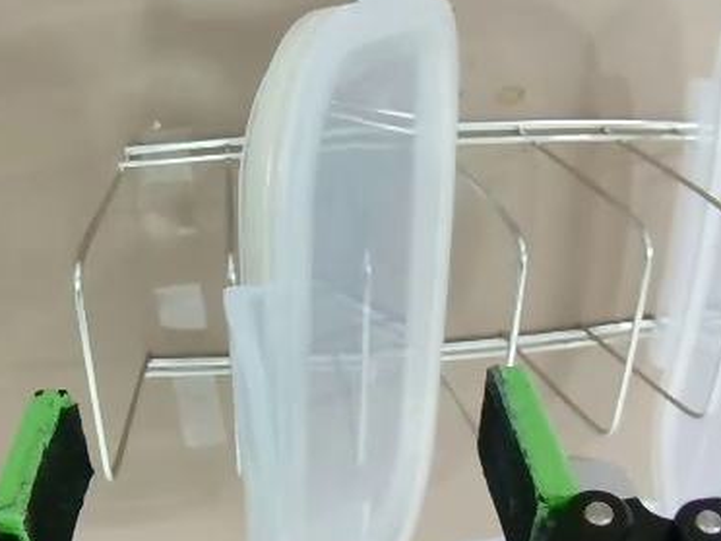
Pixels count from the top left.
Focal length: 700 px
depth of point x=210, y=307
0.274 metres from the camera.

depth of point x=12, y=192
0.244 metres from the camera.

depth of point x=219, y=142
0.249 metres from the camera.

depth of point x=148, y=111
0.242 metres from the camera.

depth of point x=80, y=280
0.259 metres from the camera.

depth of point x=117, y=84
0.236 metres from the camera.

